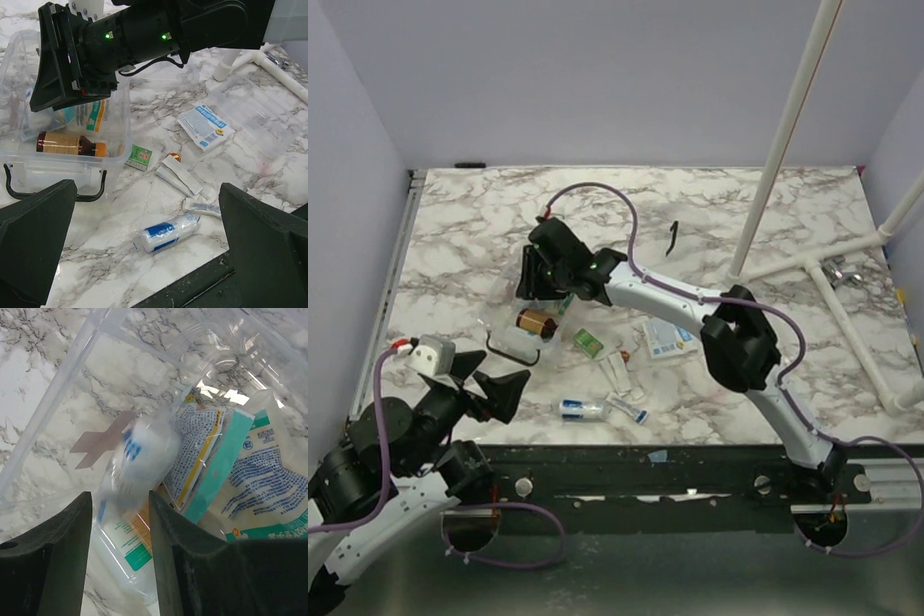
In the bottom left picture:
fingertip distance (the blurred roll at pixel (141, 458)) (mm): 28
